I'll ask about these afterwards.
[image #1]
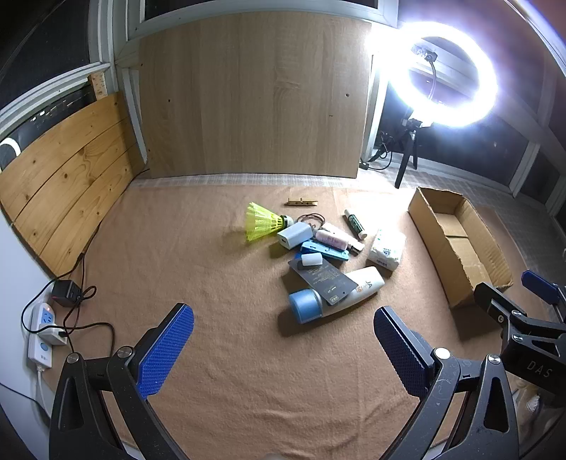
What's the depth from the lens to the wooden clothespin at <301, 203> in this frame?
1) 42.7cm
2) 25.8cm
1)
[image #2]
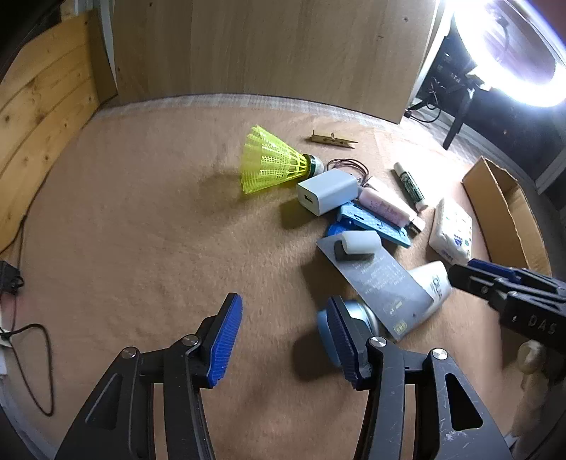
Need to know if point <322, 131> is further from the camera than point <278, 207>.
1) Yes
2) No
1)
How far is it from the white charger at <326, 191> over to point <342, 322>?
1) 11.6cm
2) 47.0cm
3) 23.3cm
1)
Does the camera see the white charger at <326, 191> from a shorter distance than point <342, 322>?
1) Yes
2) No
2)
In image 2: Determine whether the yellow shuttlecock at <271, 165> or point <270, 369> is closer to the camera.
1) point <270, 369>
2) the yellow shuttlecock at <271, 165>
1)
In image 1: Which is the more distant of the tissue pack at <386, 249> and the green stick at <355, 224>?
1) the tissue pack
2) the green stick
2)
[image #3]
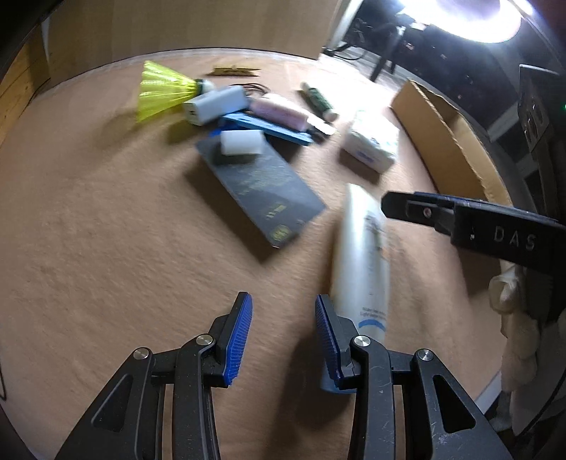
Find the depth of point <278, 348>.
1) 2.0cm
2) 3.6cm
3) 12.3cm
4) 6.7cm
3)
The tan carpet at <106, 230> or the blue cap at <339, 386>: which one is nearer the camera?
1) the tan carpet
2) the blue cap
2)
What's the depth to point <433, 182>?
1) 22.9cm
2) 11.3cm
1)
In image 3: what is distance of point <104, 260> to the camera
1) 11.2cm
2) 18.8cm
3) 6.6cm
1)
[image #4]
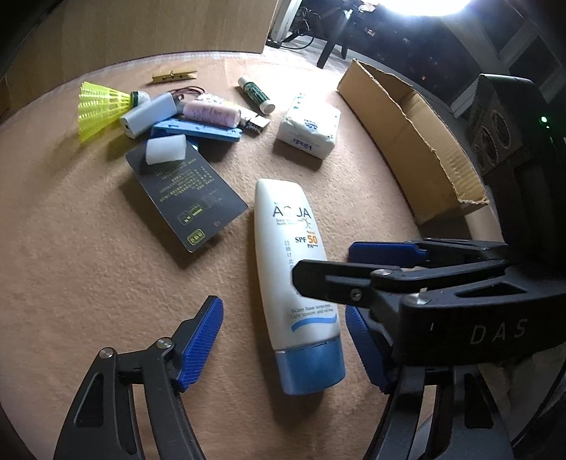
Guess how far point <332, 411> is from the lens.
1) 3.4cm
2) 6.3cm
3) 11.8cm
3)
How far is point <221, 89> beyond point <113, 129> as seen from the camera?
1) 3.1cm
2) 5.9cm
2)
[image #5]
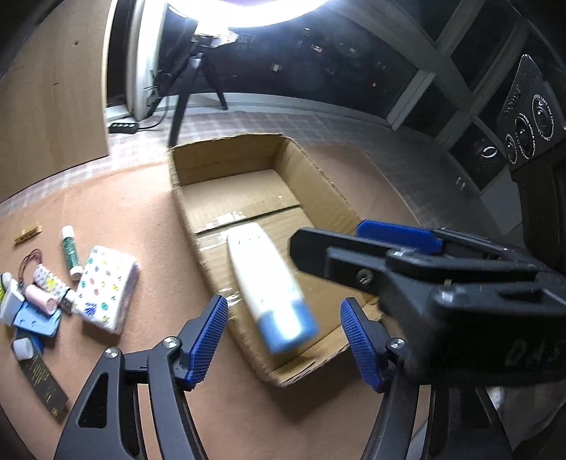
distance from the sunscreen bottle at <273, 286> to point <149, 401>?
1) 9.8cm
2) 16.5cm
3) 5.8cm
2)
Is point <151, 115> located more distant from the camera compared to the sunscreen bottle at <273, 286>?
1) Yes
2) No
1)
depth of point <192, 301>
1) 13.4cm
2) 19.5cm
2)
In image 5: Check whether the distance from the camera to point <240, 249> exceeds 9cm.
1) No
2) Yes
2)
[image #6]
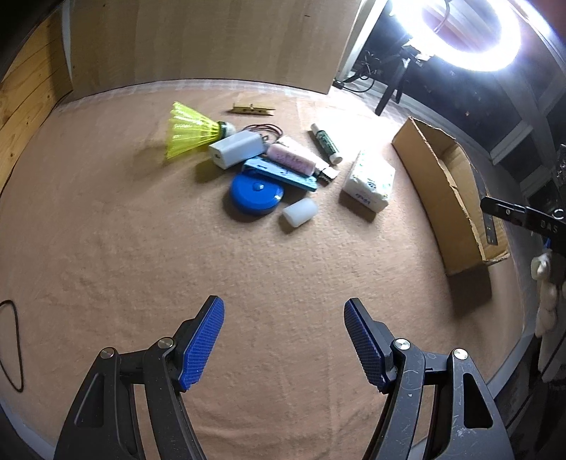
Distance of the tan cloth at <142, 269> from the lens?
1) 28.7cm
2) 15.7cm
2)
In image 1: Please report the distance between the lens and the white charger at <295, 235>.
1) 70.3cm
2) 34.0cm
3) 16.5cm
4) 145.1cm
2)
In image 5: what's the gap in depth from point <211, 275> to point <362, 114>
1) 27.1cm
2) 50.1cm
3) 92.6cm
2)
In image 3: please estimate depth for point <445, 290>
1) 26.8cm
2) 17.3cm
2)
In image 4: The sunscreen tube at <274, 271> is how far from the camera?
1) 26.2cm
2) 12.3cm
2)
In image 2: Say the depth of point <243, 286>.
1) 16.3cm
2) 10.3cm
1)
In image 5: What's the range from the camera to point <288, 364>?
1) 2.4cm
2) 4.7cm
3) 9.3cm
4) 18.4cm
4)
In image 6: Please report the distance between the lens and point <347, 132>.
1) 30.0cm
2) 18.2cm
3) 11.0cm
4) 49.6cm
1)
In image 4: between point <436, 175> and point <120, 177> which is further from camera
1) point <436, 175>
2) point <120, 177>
1)
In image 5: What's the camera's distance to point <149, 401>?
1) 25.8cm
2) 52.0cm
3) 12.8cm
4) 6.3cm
3)
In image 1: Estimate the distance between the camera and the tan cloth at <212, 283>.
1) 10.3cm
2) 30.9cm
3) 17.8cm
2)
